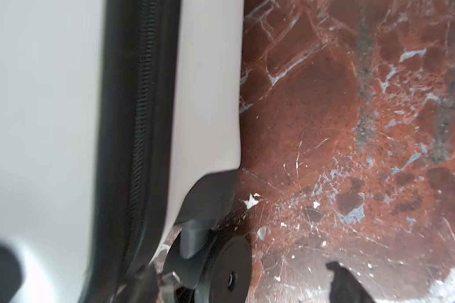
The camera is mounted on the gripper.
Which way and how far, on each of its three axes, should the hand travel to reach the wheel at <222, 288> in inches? 0 inches left, 4 inches down, 3 inches forward
